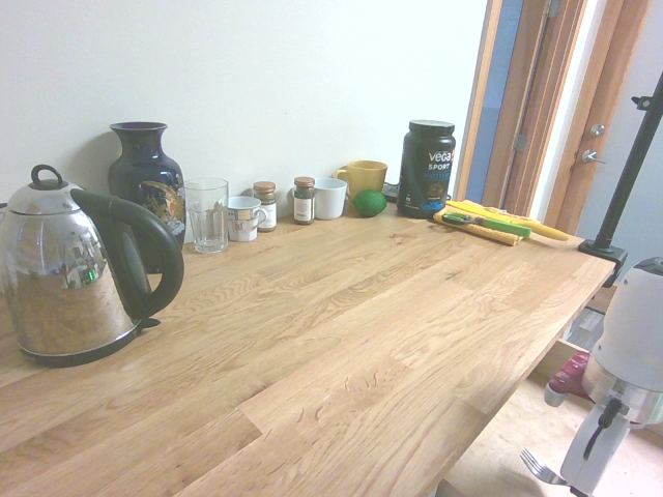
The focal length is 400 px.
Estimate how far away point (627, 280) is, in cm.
42.5
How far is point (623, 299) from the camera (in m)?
0.424
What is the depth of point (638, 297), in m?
0.407
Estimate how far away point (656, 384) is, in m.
0.416
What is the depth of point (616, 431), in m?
0.432
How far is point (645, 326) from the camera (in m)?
0.404
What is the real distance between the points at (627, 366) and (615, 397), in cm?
4.0
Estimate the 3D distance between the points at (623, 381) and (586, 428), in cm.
6.4
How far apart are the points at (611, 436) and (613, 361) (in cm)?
7.7
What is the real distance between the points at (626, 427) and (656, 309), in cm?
14.4
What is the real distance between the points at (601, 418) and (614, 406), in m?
0.033
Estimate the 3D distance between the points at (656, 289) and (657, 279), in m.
0.010
